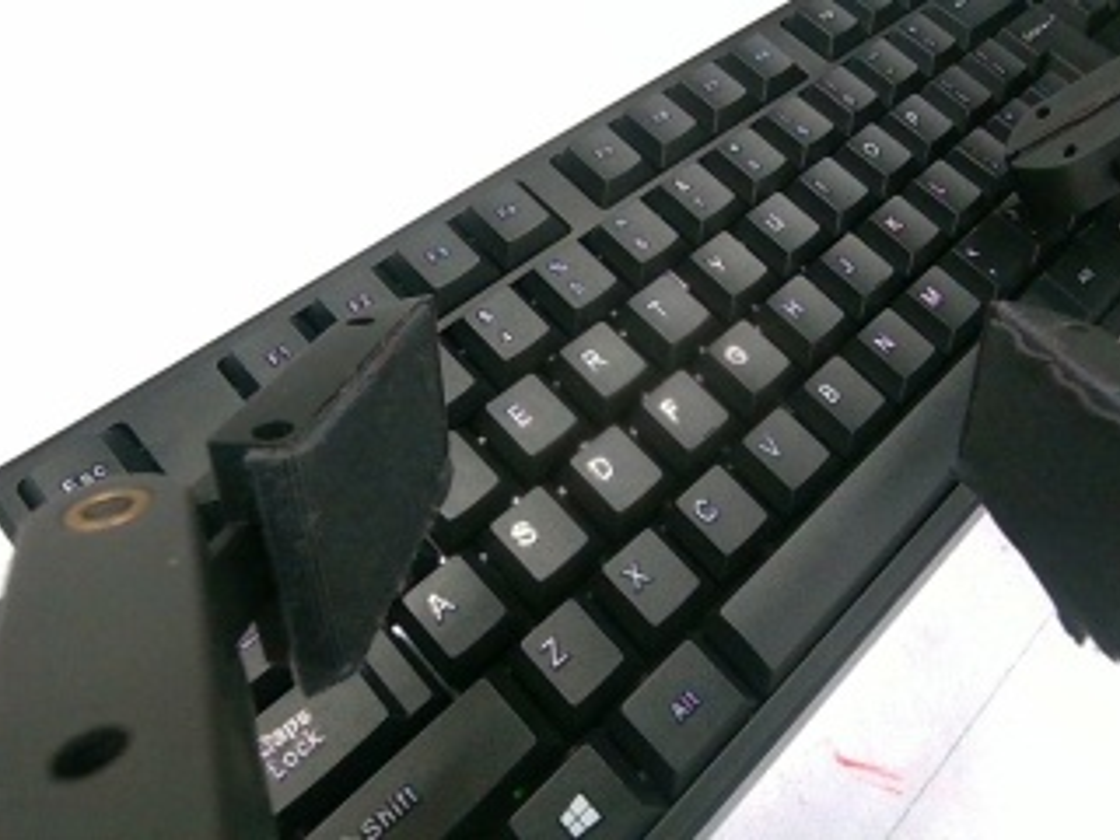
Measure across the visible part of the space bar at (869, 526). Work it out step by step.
True span ≈ 1.6 cm
Opposite edges: (833, 494), (895, 550)
Span in pixels = √((895 - 833)² + (550 - 494)²) = 84 px
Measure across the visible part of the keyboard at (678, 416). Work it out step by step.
True span ≈ 13.1 cm
Opposite edges: (524, 158), (833, 674)
Span in pixels = √((833 - 524)² + (674 - 158)²) = 601 px
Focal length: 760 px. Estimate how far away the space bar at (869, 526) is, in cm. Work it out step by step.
Distance = focal length · true span / span in pixels = 760 · 1.6 / 84 = 14.5 cm
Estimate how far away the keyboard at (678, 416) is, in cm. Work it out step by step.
Distance = focal length · true span / span in pixels = 760 · 13.1 / 601 = 16.6 cm
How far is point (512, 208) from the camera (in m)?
0.17
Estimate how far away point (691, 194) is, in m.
0.18
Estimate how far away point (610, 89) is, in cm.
21.8
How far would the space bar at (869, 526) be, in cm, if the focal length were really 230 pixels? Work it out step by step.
Distance = focal length · true span / span in pixels = 230 · 1.6 / 84 = 4.4 cm
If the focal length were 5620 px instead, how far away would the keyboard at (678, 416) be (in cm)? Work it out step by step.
Distance = focal length · true span / span in pixels = 5620 · 13.1 / 601 = 122.5 cm
